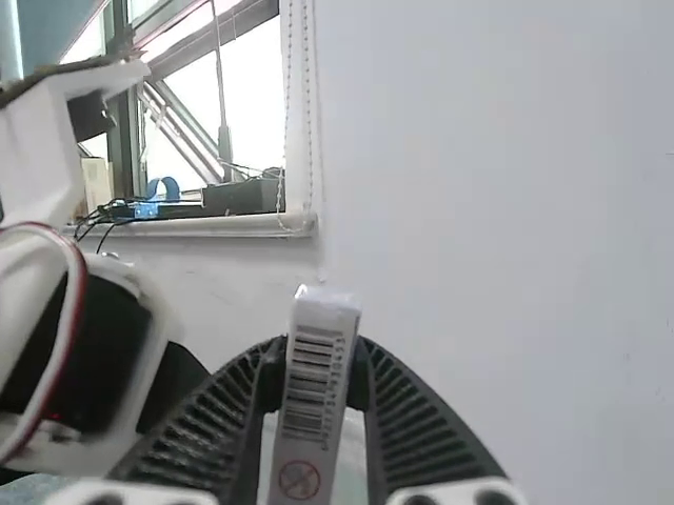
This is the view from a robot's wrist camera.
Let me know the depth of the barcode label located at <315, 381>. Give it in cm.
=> 12.0cm
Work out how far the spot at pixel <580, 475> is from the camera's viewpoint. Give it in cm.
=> 42.0cm
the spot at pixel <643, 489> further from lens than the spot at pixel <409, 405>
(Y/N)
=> Y
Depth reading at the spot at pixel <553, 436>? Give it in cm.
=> 43.3cm
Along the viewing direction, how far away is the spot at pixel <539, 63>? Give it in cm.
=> 40.0cm
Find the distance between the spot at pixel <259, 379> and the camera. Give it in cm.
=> 10.8cm
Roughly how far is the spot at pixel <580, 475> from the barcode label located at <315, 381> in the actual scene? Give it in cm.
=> 40.4cm
